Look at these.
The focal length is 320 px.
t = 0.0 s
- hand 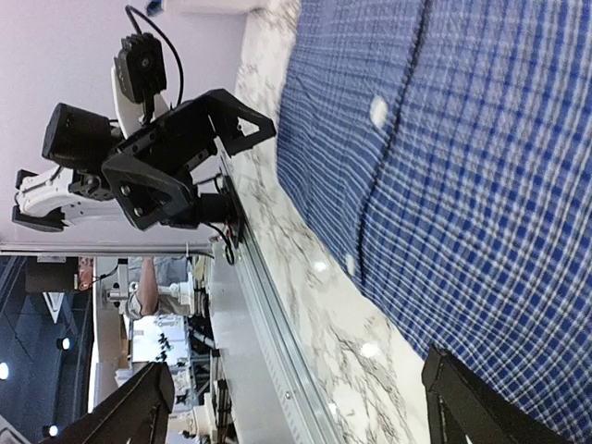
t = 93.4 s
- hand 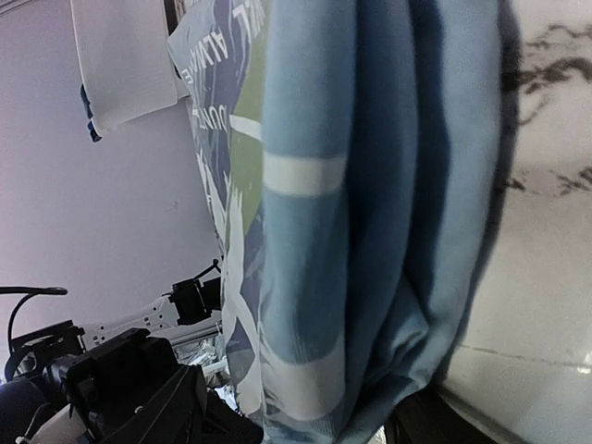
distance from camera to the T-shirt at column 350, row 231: 54 mm
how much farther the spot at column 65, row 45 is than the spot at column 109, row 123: 109 mm
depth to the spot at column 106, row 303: 774 mm
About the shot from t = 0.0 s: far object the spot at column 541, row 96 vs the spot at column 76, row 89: the spot at column 76, row 89
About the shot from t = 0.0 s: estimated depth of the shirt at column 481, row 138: 94 mm
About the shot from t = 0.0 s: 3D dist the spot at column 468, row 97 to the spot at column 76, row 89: 788 mm
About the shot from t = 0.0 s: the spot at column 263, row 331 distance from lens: 440 mm
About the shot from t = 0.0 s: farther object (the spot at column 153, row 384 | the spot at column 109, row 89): the spot at column 109, row 89
